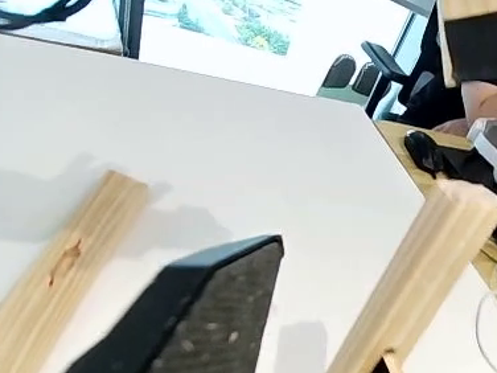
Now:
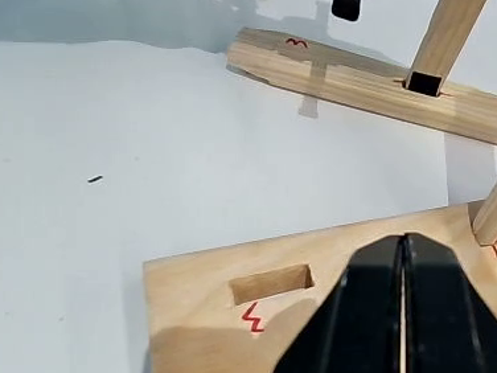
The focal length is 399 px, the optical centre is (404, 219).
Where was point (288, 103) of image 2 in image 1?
hidden
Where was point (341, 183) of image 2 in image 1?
out of view
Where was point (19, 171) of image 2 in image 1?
out of view
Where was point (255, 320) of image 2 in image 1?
out of view
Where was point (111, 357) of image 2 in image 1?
out of view
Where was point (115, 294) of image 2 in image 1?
out of view
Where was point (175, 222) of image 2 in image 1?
out of view
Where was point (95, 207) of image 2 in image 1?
out of view
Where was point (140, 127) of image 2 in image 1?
out of view
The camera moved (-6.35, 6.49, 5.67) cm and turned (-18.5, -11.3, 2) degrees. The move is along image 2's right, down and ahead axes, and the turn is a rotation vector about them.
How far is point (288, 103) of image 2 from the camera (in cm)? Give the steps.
Match in image 1: hidden, so can't triangulate
Depth by eye: about 26.9 cm
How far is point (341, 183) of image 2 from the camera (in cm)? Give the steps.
Match in image 1: out of view, so can't triangulate
Depth by eye: about 25.1 cm
